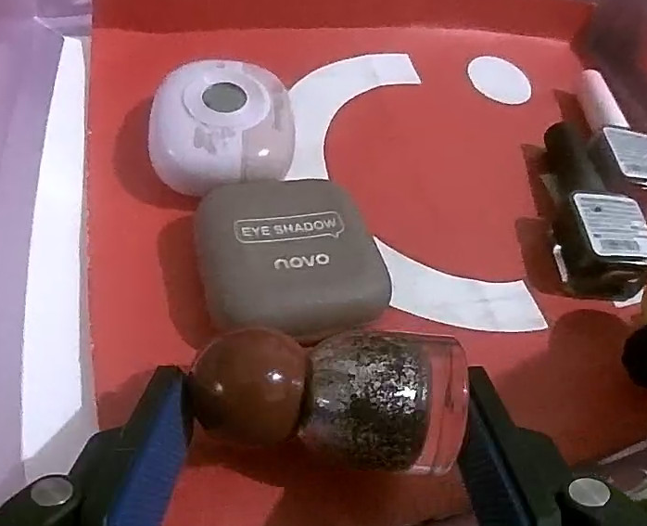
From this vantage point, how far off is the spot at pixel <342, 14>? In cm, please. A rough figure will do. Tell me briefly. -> The distance between the lens and the spot at pixel <342, 14> is 24 cm.
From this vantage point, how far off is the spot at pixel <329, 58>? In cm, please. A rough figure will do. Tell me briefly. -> The distance between the lens and the spot at pixel <329, 58> is 23 cm.
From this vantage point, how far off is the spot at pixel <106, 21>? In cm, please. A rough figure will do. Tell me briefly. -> The distance between the lens and the spot at pixel <106, 21> is 21 cm.
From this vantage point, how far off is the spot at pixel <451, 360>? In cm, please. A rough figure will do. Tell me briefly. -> The distance between the lens and the spot at pixel <451, 360> is 11 cm.
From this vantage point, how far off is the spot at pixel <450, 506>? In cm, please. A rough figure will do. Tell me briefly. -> The distance between the lens and the spot at pixel <450, 506> is 13 cm.
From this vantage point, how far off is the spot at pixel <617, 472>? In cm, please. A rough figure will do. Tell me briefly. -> The distance between the lens and the spot at pixel <617, 472> is 14 cm.
